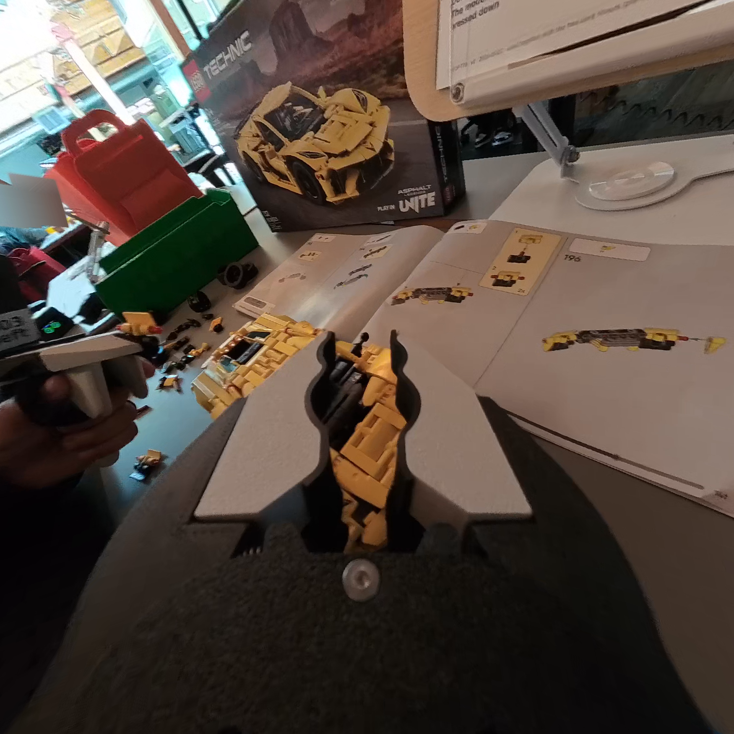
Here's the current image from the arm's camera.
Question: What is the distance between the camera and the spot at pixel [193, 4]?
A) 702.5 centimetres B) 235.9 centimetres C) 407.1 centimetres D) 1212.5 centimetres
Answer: C

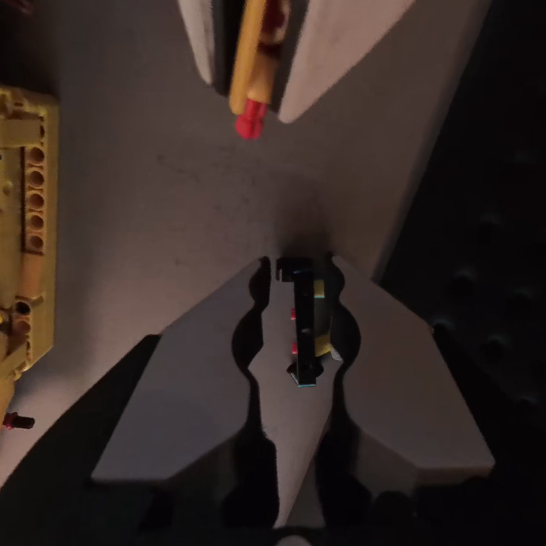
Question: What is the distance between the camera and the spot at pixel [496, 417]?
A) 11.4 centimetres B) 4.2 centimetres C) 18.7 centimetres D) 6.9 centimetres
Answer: D

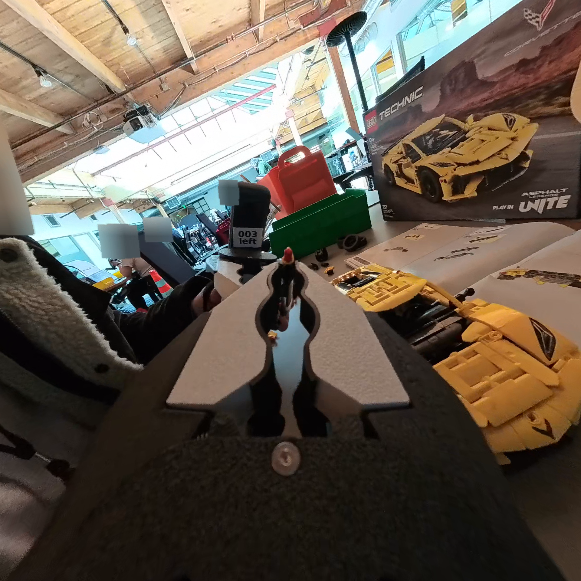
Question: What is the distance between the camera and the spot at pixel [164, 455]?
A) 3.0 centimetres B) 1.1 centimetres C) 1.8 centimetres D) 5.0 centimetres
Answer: D

